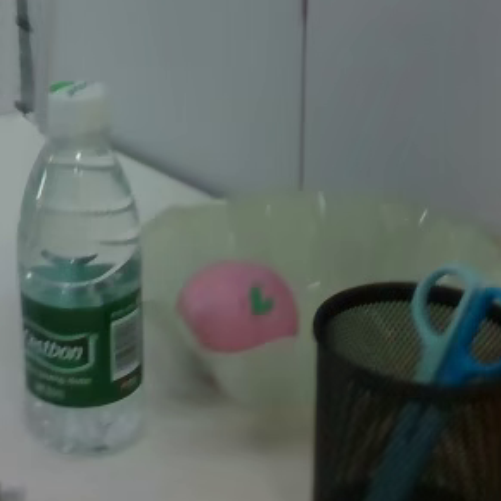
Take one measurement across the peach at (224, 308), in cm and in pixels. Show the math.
Physical span: about 6.2 cm
Opposite edges: (184, 321), (291, 289)
Span in the image = sqrt((291 - 184)^2 + (321 - 289)^2) = 112 px
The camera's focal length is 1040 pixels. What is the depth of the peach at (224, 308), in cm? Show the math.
Distance = focal length * physical span / span in the image = 1040 * 6.2 / 112 = 57.6 cm
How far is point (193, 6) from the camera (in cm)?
80.8
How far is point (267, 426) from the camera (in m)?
0.531
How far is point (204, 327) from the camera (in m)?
0.547
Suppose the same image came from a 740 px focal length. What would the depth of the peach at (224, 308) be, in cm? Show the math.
Distance = focal length * physical span / span in the image = 740 * 6.2 / 112 = 41.0 cm
